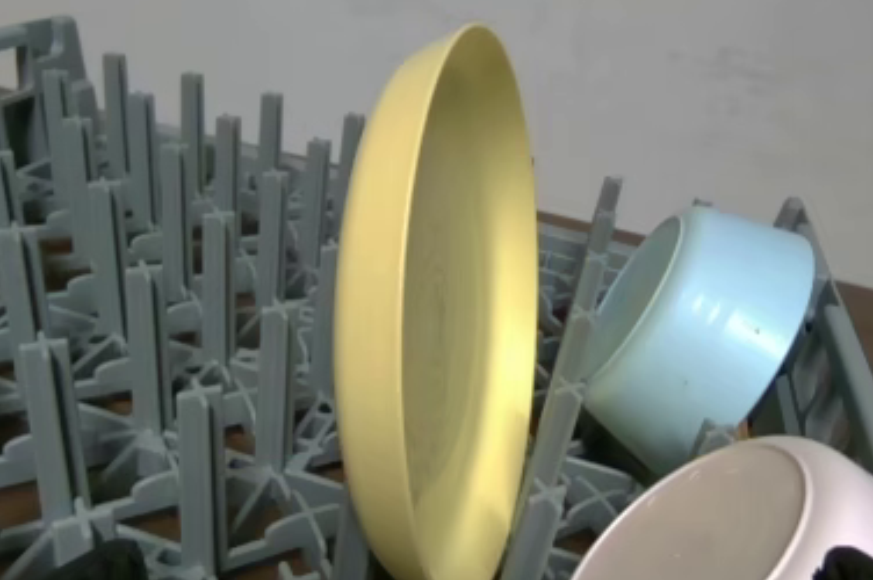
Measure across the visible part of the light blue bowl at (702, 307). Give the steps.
Physical size ≈ 10.2 cm
Edge pixels: (623, 441), (761, 226)
Size in pixels = √((761 - 623)² + (441 - 226)²) = 255 px
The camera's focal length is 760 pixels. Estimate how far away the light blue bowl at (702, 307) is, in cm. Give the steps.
Distance from the camera = focal length × physical size / size in pixels = 760 × 10.2 / 255 = 30.4 cm
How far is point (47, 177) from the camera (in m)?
0.482
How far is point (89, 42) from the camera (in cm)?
61.2
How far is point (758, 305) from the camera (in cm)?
27.7
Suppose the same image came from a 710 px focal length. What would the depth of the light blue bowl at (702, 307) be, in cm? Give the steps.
Distance from the camera = focal length × physical size / size in pixels = 710 × 10.2 / 255 = 28.4 cm
